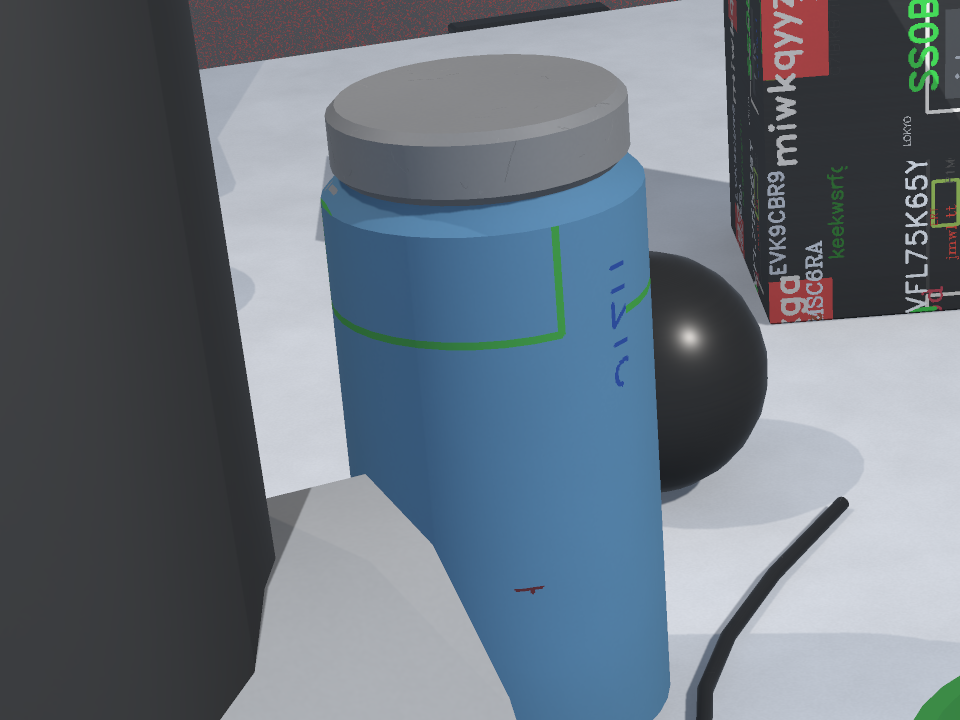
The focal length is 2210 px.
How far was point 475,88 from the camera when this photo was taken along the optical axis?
462 millimetres

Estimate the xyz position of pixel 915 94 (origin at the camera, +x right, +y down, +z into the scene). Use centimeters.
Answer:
(13.7, -8.4, 69.6)

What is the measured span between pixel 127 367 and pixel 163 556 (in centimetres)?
2.1

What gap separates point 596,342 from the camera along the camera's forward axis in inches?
17.80

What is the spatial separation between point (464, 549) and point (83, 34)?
25.4 cm

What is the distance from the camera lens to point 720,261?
784 mm

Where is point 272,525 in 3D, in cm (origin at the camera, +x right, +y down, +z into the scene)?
(-2.6, 2.1, 27.6)

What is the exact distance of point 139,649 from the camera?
0.235 metres

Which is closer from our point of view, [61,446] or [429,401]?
[61,446]

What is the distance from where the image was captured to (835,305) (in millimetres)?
722

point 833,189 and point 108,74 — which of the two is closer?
point 108,74

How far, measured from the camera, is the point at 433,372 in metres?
0.449

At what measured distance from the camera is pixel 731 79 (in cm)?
77.7

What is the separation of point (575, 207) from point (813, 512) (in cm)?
18.6

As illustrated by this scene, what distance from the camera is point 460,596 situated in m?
0.468

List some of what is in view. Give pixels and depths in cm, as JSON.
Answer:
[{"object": "jar", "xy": [509, 360], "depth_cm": 44.6}]

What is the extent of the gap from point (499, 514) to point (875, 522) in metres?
0.166

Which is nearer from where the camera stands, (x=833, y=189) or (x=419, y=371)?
(x=419, y=371)
